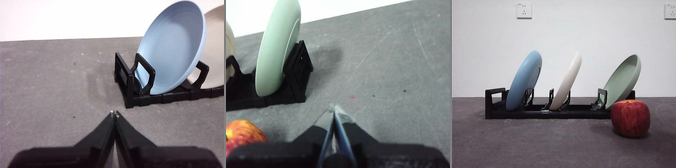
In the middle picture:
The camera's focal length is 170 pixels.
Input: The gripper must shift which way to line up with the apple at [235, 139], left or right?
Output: Left
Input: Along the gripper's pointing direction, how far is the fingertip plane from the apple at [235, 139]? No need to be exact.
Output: Approx. 2 inches
